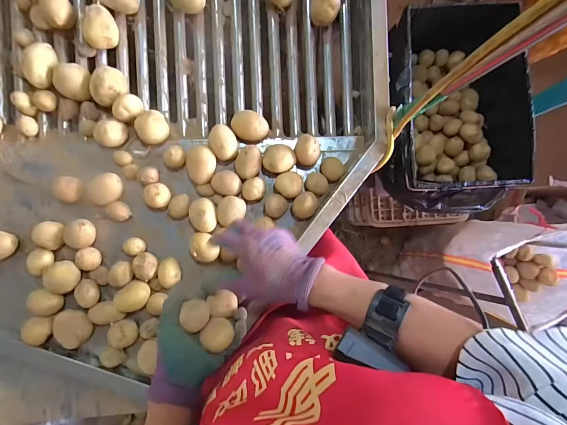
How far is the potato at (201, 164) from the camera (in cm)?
52.1
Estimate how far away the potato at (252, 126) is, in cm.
52.6
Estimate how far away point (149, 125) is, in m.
0.497
